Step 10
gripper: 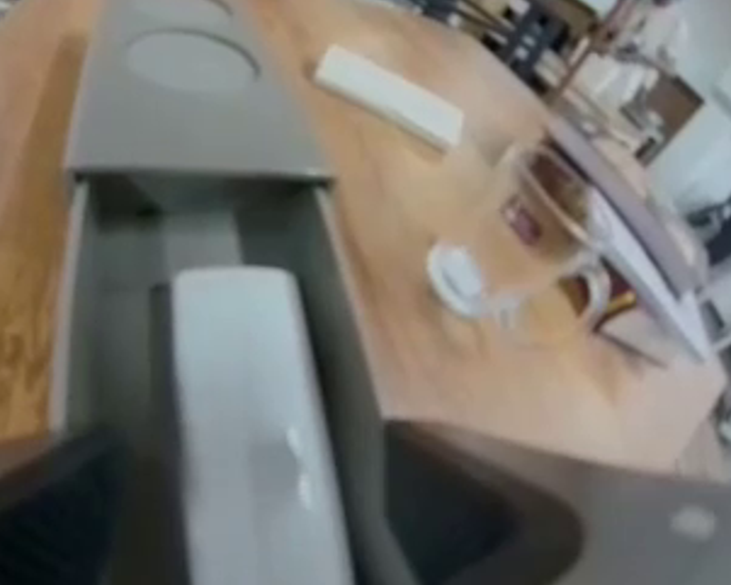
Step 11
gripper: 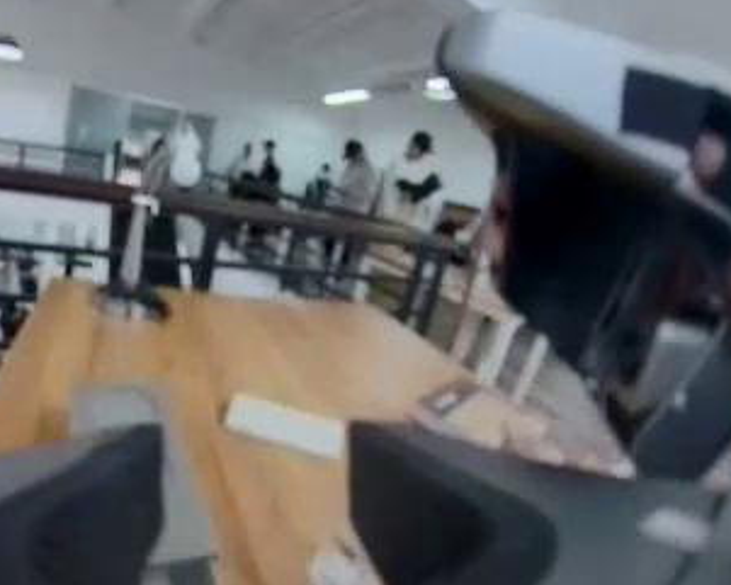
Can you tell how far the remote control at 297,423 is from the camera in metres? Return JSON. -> {"result_m": 0.512}
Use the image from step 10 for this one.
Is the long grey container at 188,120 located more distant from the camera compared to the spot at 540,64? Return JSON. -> {"result": false}
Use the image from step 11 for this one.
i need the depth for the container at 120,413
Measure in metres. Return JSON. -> {"result_m": 0.340}
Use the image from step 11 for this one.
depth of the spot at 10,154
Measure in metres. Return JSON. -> {"result_m": 3.673}
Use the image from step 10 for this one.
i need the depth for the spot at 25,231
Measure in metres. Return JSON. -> {"result_m": 0.133}
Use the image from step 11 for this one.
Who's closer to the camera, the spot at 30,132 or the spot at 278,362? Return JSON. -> {"result": "spot at 278,362"}
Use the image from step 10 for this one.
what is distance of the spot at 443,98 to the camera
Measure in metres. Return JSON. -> {"result_m": 0.491}
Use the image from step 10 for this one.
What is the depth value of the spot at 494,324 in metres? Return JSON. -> {"result_m": 0.279}
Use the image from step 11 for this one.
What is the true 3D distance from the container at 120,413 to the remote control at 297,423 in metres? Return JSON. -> {"result_m": 0.247}
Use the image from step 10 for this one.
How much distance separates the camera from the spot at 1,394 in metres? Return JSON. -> {"result_m": 0.102}
